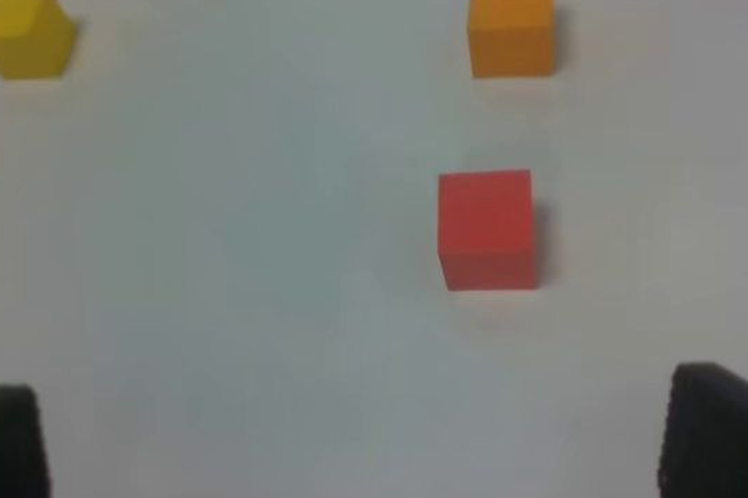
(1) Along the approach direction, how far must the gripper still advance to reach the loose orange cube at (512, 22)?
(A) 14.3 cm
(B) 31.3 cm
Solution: B
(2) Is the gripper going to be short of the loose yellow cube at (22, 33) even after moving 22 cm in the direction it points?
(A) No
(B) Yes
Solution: B
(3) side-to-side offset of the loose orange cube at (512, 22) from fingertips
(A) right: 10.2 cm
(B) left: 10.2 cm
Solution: A
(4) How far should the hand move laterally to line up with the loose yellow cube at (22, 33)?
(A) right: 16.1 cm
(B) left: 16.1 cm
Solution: B
